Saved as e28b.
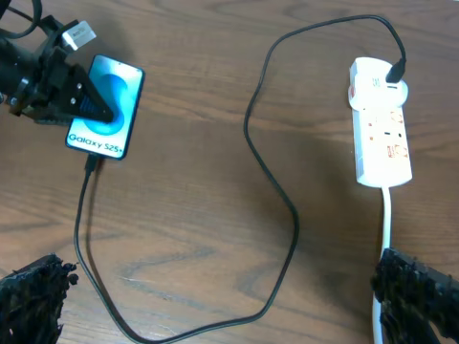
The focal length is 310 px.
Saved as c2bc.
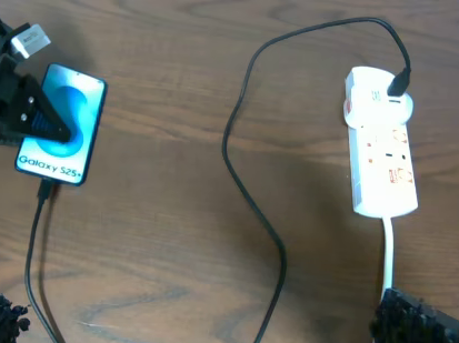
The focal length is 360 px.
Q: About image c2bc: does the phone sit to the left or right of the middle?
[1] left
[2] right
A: [1]
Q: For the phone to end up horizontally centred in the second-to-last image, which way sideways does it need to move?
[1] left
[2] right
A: [2]
